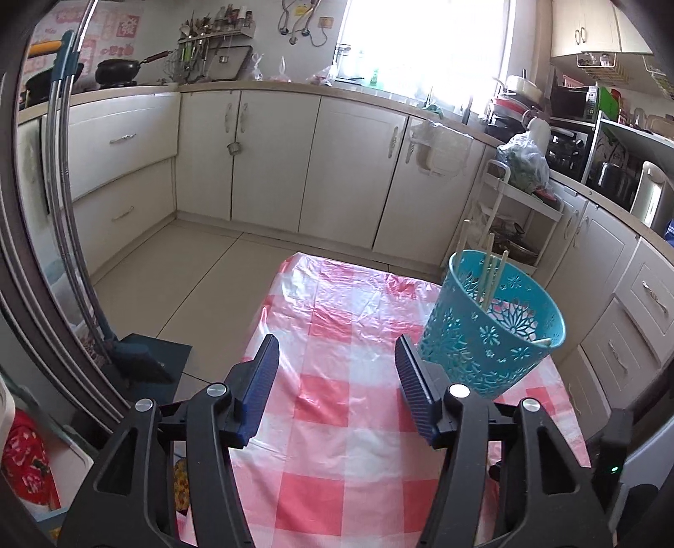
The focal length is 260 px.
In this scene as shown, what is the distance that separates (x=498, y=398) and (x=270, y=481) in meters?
0.297

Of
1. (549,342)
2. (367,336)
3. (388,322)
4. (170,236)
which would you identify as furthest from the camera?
(170,236)

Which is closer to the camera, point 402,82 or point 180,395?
point 180,395

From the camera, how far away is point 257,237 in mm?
1301

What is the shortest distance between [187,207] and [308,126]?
0.810m

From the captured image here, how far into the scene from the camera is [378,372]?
288 millimetres

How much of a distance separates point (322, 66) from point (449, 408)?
171.1 centimetres

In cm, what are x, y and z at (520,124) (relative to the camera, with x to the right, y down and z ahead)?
(97.8, -78.4, 93.5)

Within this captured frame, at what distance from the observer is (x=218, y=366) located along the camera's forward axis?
69.0 cm

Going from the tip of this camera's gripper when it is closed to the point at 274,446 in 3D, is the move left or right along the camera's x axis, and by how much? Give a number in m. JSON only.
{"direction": "left", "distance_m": 0.054}

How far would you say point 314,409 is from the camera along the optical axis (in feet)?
0.768

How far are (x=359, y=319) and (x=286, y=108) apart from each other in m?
0.994

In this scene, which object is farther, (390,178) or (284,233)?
(284,233)

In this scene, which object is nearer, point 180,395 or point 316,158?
point 180,395

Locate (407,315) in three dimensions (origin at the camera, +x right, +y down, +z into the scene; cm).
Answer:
(11.0, 6.4, 38.1)

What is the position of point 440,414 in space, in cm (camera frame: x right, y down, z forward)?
(3.4, 4.5, 6.9)

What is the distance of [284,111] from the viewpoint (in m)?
0.943

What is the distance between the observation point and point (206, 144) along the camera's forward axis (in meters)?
1.036

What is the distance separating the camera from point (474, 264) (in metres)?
0.246

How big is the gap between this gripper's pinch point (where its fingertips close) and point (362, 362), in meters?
0.183

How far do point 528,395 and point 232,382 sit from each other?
15.85 inches

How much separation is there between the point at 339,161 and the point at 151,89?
3.061ft

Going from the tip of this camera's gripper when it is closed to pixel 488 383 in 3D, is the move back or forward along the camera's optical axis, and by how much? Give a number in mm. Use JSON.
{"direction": "forward", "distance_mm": 41}

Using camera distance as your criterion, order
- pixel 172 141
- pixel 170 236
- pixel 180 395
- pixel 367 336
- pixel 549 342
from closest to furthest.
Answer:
1. pixel 549 342
2. pixel 367 336
3. pixel 180 395
4. pixel 172 141
5. pixel 170 236

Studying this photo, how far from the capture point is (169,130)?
920mm

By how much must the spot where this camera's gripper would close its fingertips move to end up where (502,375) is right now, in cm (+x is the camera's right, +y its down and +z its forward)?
(13.3, 4.6, 3.2)

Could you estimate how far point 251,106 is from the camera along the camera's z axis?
933mm
